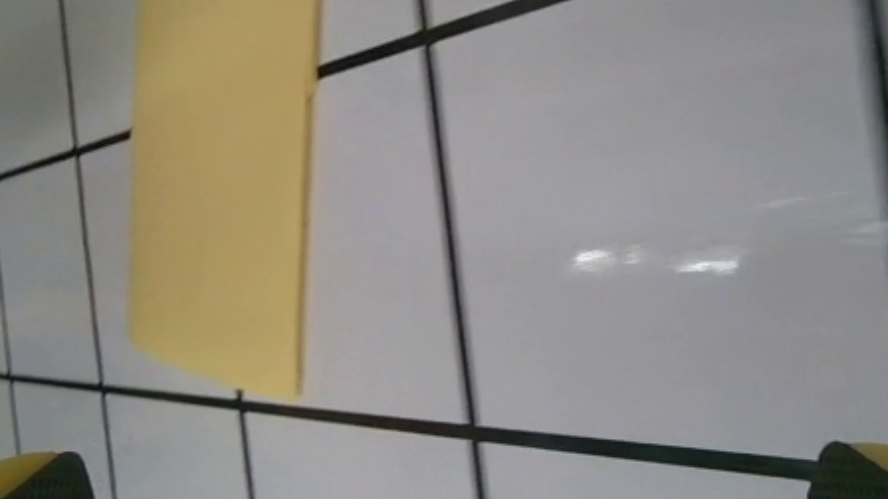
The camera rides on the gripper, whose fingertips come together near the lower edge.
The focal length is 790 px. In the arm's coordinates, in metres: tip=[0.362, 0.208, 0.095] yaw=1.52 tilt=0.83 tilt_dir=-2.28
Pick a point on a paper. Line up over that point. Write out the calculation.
Paper: at (226, 74)
Spot straight below the gripper: (720, 370)
Gap right in the picture ≈ -0.158 m
Gap up in the picture ≈ 0.078 m
Picture right, in the arm's axes = (cos(yaw), sin(yaw)) = (cos(1.52), sin(1.52)) = (0.051, 0.999)
Picture up, in the arm's axes = (-sin(yaw), cos(yaw)) = (-0.999, 0.051)
Move = gap right × picture right + gap up × picture up = -0.158 × (0.051, 0.999) + 0.078 × (-0.999, 0.051) = (-0.086, -0.154) m
New position = tip + move = (0.362, 0.208) + (-0.086, -0.154) = (0.276, 0.054) m
Distance to move = √((-0.086)² + (-0.154)²) = 0.176 m
Lined up already (within 0.02 m)? 0.176 ≥ 0.02, so no
